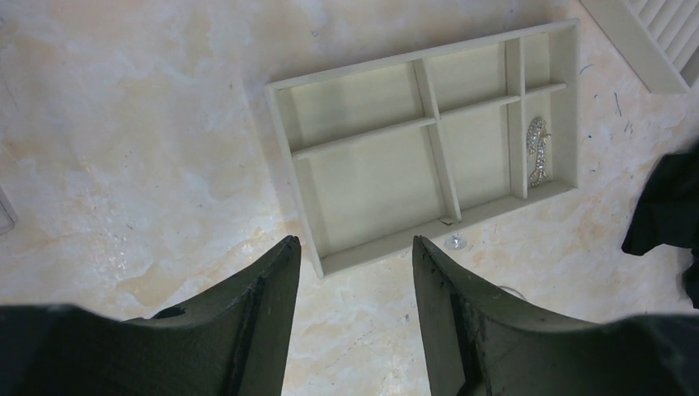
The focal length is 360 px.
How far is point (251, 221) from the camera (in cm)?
25.0
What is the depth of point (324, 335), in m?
0.29
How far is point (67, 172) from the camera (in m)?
0.21
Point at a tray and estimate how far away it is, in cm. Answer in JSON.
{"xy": [284, 140], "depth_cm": 21.7}
